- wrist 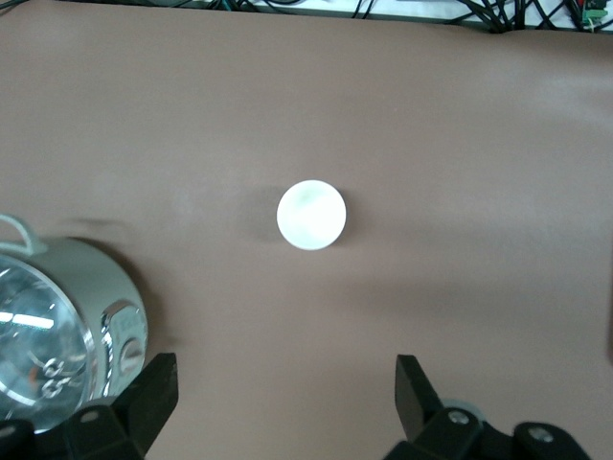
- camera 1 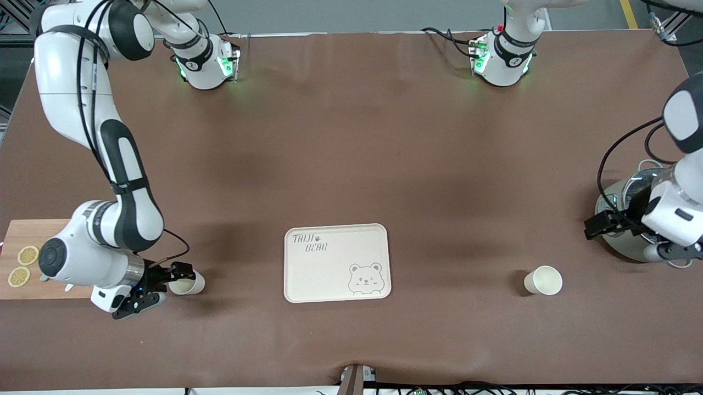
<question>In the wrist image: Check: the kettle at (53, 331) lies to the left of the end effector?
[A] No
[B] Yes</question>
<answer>[B] Yes</answer>
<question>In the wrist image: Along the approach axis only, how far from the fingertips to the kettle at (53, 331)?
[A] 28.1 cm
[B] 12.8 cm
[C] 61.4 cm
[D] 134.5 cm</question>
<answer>[A] 28.1 cm</answer>
